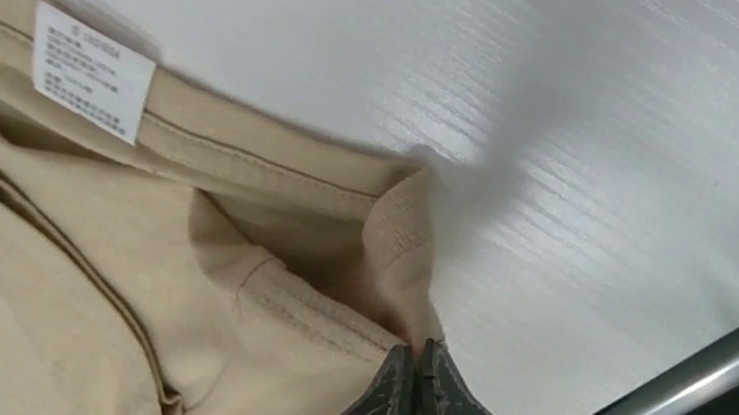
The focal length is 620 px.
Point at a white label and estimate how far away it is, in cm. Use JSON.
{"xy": [93, 71], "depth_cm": 16.3}
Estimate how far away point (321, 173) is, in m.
0.168
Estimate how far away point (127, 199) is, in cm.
19.1
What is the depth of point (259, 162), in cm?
17.0
